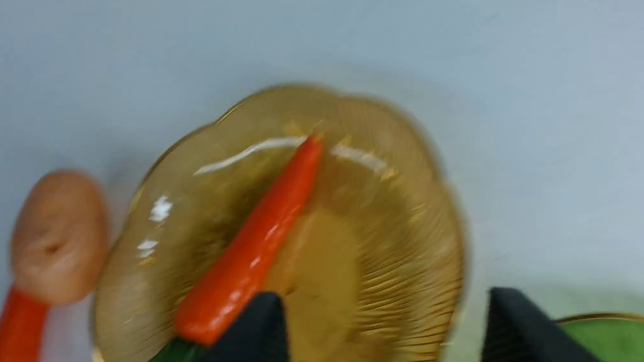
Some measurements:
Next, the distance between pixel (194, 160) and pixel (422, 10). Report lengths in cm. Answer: Just about 18.5 centimeters.
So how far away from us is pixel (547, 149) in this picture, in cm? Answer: I'd say 33.4 centimeters.
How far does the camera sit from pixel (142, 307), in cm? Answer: 37.7 centimeters or so.
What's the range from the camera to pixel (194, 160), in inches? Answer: Its depth is about 15.3 inches.
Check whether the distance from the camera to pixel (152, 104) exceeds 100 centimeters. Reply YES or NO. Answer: NO
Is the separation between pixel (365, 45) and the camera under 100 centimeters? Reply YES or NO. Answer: YES
